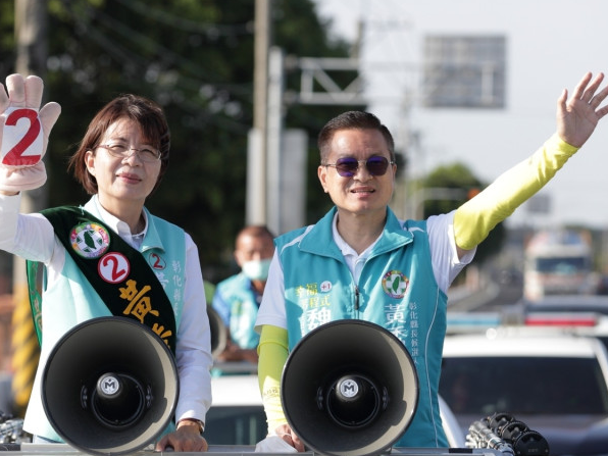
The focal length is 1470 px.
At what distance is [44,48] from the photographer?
15.0 meters

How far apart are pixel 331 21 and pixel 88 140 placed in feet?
135

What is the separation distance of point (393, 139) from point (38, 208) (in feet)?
35.6

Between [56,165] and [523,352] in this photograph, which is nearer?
[523,352]

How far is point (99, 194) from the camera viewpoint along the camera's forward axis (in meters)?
4.11

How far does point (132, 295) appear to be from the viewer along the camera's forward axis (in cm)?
394

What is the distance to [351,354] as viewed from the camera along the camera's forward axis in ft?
11.8

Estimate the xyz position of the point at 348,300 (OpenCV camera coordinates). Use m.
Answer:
(0.12, 0.20, 4.06)

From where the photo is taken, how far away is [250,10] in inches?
1470

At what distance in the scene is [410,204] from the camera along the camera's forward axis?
7772 cm

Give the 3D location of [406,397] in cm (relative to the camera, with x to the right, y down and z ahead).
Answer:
(24, 40, 352)

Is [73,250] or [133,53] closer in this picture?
[73,250]

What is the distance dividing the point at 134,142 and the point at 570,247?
53.9m

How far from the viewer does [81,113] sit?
31.2m

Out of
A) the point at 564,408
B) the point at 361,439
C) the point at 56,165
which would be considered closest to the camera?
the point at 361,439

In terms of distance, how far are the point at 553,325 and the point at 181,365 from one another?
8258 mm

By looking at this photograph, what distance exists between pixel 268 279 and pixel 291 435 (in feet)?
1.84

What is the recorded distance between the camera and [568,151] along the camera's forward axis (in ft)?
12.8

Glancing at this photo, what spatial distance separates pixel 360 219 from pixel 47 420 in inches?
41.2

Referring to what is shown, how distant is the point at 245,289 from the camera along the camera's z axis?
8114 millimetres

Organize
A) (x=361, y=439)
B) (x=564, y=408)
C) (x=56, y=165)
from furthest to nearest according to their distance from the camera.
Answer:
(x=56, y=165) > (x=564, y=408) > (x=361, y=439)

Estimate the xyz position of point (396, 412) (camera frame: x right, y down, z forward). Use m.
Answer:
(0.22, 0.44, 3.50)
